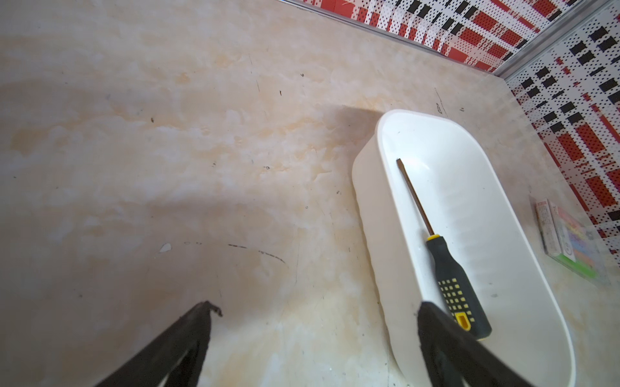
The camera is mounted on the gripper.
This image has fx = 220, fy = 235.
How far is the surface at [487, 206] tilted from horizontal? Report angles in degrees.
84

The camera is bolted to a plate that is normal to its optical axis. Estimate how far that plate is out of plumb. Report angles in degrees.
58

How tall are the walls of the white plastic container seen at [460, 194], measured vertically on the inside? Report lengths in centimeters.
6.3

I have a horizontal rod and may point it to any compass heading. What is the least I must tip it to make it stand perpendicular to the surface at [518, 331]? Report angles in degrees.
3

